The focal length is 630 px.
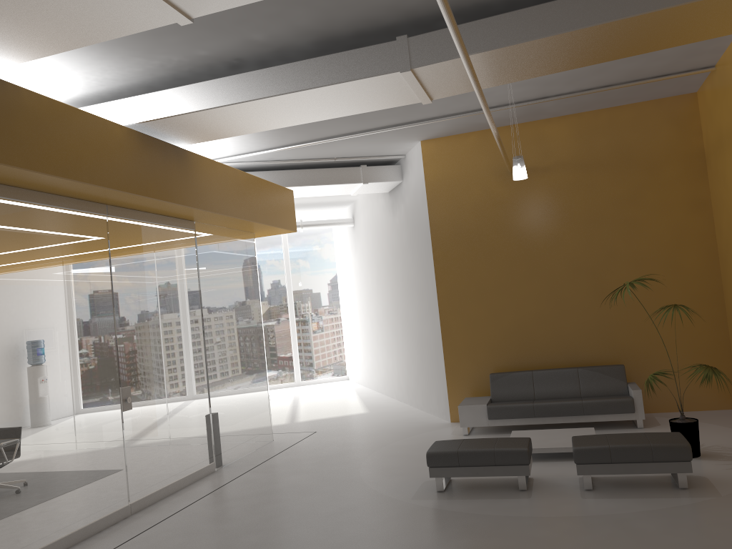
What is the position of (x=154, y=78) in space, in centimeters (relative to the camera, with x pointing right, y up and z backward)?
(-220, 204, -660)

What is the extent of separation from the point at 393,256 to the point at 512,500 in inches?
274

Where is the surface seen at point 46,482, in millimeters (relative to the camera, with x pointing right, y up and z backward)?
(-2834, -1840, -5617)

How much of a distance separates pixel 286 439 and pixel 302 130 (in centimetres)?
472

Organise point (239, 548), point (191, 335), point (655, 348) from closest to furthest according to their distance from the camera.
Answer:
1. point (239, 548)
2. point (191, 335)
3. point (655, 348)

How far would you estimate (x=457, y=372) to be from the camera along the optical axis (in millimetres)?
9922

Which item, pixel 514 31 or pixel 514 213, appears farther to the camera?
pixel 514 213

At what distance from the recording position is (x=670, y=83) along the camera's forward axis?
28.0 feet

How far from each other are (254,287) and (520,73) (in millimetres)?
5349

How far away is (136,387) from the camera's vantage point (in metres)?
6.93

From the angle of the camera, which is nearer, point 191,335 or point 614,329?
point 191,335

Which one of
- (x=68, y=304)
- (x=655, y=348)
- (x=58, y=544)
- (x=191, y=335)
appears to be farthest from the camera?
(x=655, y=348)

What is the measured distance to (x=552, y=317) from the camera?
9.53 metres

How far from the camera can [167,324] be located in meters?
7.61

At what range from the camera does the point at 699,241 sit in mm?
8979

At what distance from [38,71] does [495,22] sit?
436 cm

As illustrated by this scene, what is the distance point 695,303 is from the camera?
29.4 feet

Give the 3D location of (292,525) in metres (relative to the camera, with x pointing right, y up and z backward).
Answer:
(-0.67, -2.28, -5.76)

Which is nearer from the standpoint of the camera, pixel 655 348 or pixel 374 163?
pixel 655 348

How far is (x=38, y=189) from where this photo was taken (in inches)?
230

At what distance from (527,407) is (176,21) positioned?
6.44 m

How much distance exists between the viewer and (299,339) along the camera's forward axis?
1756cm

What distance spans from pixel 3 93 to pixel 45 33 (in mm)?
756
